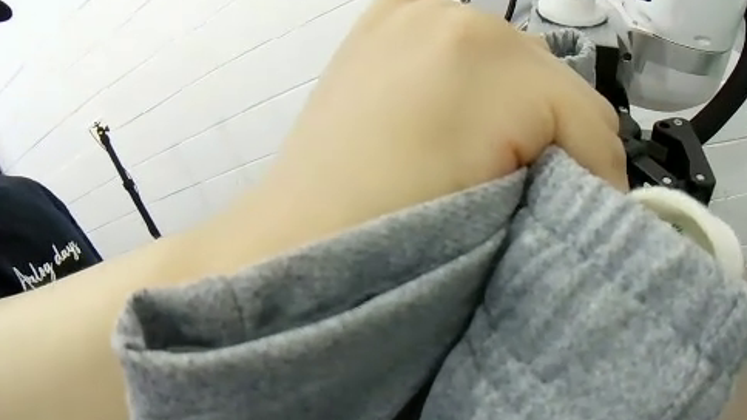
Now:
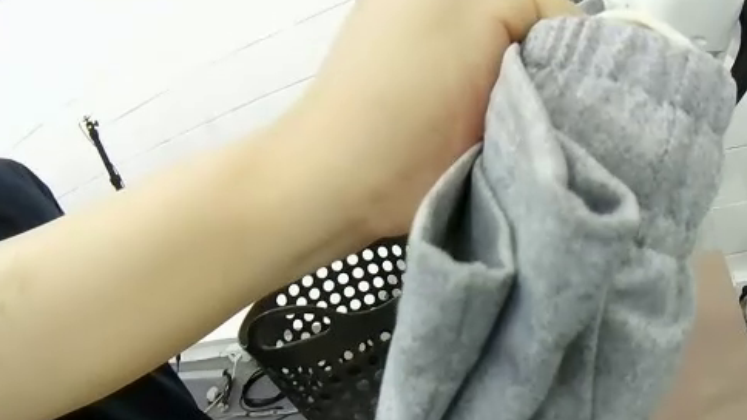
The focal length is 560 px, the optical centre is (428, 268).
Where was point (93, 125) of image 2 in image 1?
[104, 131]
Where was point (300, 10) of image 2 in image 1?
[308, 8]
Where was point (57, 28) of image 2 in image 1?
[64, 34]
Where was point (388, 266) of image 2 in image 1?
hidden
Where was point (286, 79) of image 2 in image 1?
[296, 78]
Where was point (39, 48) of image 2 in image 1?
[46, 55]
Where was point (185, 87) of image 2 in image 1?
[196, 89]
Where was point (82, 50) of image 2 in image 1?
[90, 55]
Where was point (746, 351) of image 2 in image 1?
out of view
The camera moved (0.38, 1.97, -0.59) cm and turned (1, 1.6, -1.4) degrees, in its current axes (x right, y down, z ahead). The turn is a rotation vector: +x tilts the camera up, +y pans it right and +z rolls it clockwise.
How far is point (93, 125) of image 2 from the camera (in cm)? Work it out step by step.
Same point in image 1: (104, 131)
Lens distortion: too large to triangulate
Estimated depth ≈ 171.3 cm
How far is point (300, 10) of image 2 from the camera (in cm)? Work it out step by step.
Same point in image 1: (308, 8)
Lens distortion: too large to triangulate
Estimated depth ≈ 169.3 cm
